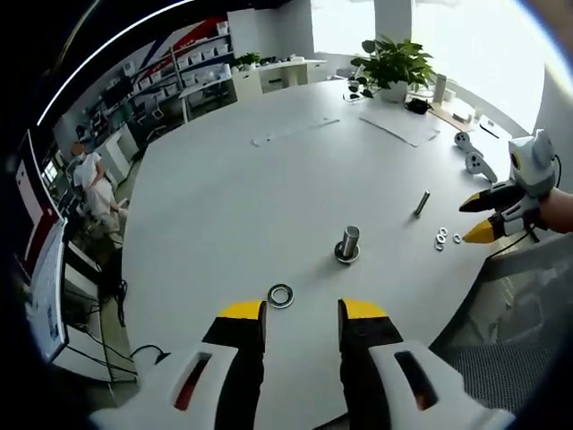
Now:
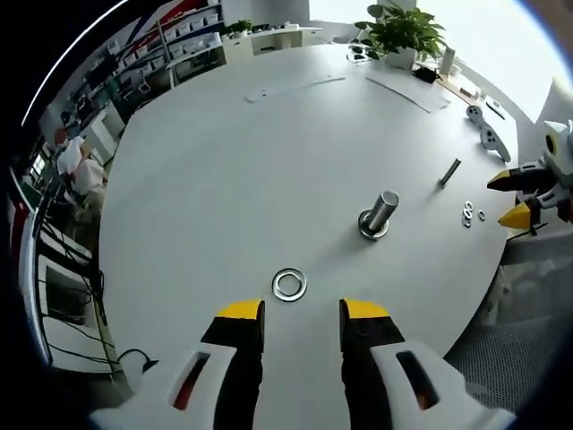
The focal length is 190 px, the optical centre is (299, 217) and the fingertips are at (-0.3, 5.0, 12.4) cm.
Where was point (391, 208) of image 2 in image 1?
[355, 239]
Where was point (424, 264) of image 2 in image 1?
[393, 283]
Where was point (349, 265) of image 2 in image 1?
[327, 283]
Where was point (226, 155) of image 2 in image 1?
[235, 194]
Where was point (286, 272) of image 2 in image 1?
[279, 287]
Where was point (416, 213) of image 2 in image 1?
[390, 241]
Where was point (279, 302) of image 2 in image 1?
[274, 309]
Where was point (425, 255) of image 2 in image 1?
[395, 276]
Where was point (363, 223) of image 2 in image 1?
[338, 251]
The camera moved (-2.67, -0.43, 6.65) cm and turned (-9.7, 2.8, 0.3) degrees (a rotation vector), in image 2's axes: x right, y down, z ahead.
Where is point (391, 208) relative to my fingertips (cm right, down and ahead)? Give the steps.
Match in image 1: (355, 239)
Lens distortion: too large to triangulate
Depth ≈ 15.6 cm
Right of the camera ≈ 8.3 cm
Down from the camera ≈ -0.8 cm
Offset = (right, down, depth) - fingertips = (8.3, -0.8, 15.6) - (-0.3, 5.0, 12.4) = (8.6, -5.8, 3.2) cm
Would closing now pinch that exact spot? no
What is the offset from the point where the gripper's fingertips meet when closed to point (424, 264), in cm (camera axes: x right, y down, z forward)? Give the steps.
Match in image 1: (393, 283)
Lens distortion: too large to triangulate
Depth ≈ 18.7 cm
Right of the camera ≈ 15.1 cm
Down from the camera ≈ 5.7 cm
Offset = (right, down, depth) - fingertips = (15.1, 5.7, 18.7) - (-0.3, 5.0, 12.4) = (15.4, 0.7, 6.3) cm
Would closing now pinch that exact spot? no
